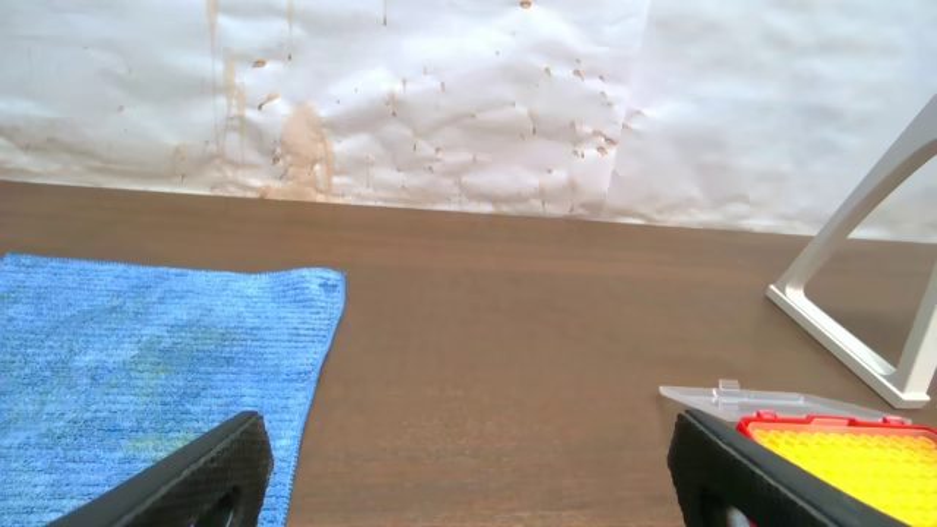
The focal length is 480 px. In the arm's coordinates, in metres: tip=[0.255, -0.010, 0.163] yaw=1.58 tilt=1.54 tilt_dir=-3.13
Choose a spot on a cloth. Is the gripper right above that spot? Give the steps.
Cloth: at (148, 350)
Going straight down, the gripper lands: below the image
Gap right in the image ≈ -0.217 m
Gap up in the image ≈ 0.186 m
Image right, in the arm's axes = (cos(yaw), sin(yaw)) = (cos(1.58), sin(1.58)) = (-0.009, 1.000)
Image up, in the arm's axes = (-sin(yaw), cos(yaw)) = (-1.000, -0.009)
Move = gap right × image right + gap up × image up = -0.217 × (-0.009, 1.000) + 0.186 × (-1.000, -0.009) = (-0.184, -0.219) m
Goal = tip + move = (0.255, -0.010) + (-0.184, -0.219) = (0.071, -0.229) m
Length of the move = √((-0.184)² + (-0.219)²) = 0.286 m
Lined up (within 0.02 m)? 0.286 ≥ 0.02, so no
